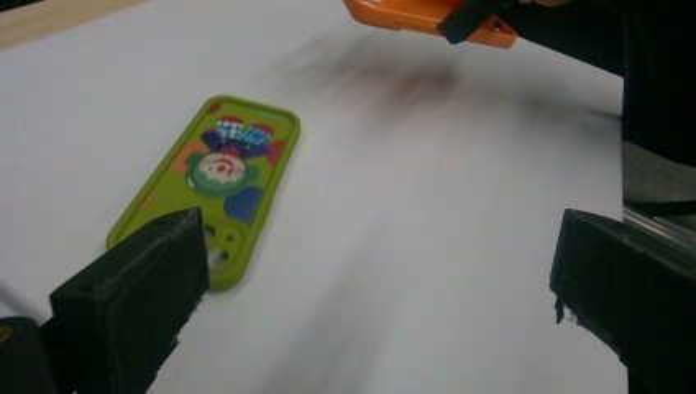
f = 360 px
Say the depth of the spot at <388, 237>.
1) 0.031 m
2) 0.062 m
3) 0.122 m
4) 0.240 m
4)
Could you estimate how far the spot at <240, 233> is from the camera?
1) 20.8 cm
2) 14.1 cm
1)
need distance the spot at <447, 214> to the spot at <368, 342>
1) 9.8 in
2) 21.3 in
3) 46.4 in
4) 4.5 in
4)
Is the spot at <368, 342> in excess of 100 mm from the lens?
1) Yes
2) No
1)
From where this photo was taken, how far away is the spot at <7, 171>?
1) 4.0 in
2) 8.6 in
2)
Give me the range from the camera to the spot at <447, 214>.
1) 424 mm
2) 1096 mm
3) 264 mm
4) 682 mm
3)
